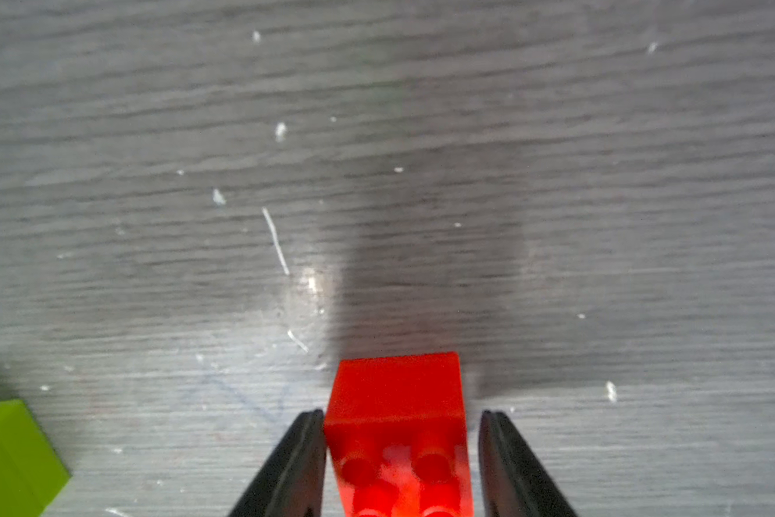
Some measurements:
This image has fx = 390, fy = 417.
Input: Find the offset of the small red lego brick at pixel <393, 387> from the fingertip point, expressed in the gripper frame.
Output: left: 0.2 in / up: 0.5 in / back: 0.0 in
